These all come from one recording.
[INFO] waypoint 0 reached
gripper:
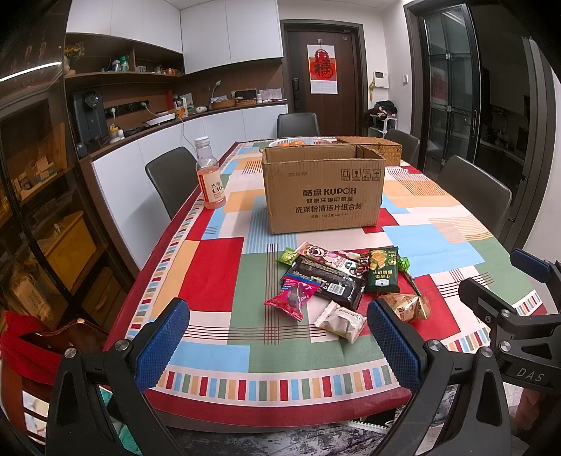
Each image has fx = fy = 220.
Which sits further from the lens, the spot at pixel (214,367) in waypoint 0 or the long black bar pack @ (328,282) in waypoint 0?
The long black bar pack @ (328,282) in waypoint 0.
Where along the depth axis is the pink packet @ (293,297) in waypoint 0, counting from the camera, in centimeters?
28cm.
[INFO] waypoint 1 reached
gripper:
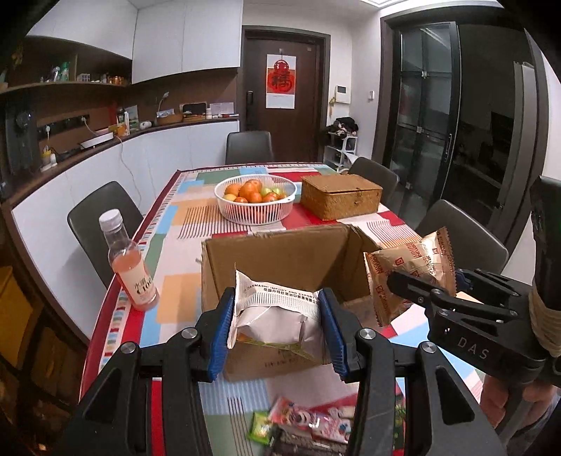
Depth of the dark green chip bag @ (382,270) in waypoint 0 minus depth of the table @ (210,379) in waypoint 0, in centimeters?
8cm.
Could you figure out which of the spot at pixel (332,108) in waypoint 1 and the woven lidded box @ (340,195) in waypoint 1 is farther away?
The spot at pixel (332,108) in waypoint 1.
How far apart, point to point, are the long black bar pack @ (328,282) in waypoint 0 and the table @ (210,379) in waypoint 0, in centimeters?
21cm.
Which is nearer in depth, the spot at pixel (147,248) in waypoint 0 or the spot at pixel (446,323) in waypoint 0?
The spot at pixel (446,323) in waypoint 0.
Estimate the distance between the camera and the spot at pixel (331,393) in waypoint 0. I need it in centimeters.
19cm.
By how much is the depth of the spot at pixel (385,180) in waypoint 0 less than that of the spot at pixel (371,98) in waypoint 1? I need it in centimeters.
101cm.
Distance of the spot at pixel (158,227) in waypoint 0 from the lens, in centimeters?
122cm.
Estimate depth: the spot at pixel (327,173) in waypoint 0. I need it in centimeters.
36cm.
